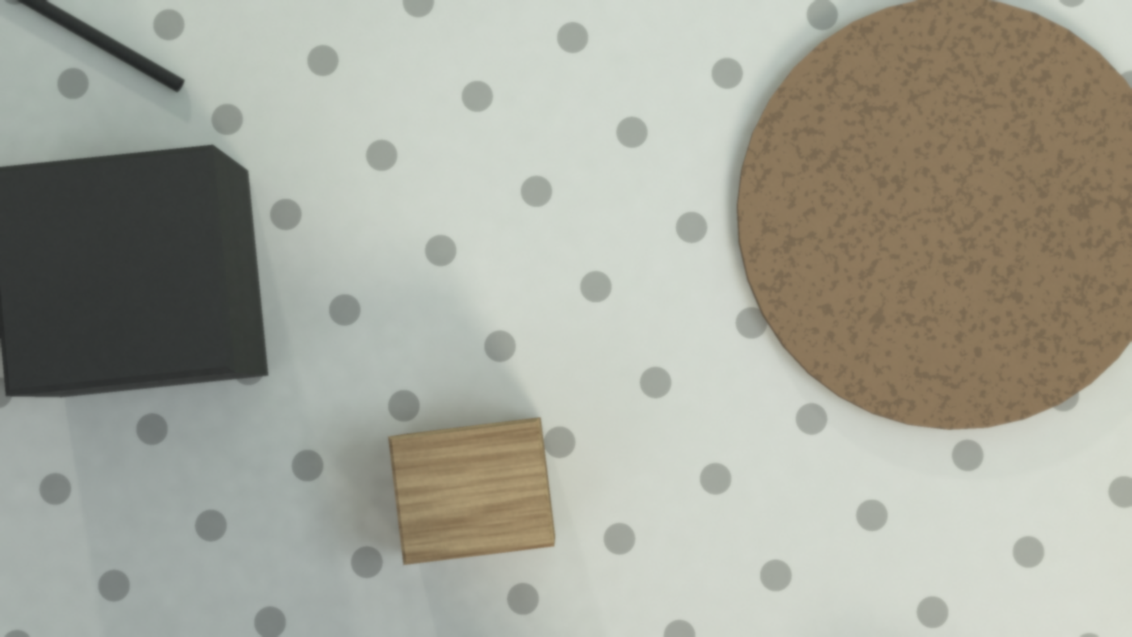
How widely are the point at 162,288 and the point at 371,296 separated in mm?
53

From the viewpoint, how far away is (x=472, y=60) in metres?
0.394

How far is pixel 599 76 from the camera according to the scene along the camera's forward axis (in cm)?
39.4

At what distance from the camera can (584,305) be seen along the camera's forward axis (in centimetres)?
39.2

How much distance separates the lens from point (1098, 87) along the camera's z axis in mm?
390

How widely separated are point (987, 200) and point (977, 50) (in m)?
0.030

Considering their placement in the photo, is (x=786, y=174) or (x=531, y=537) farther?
(x=786, y=174)

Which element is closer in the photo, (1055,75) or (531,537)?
(531,537)

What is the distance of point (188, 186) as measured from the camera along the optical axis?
0.351 meters

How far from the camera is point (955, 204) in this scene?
0.389 metres

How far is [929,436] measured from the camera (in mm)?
391

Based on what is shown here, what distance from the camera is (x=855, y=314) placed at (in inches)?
15.26

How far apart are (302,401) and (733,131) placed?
102 millimetres

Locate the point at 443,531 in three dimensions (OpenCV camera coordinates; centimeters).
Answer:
(-2.3, 3.9, 36.0)

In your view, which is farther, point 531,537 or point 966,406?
point 966,406

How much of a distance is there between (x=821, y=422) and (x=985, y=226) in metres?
0.051

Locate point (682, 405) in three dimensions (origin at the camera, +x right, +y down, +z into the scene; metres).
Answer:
(0.023, 0.017, 0.391)

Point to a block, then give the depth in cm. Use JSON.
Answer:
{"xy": [128, 273], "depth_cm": 35.1}
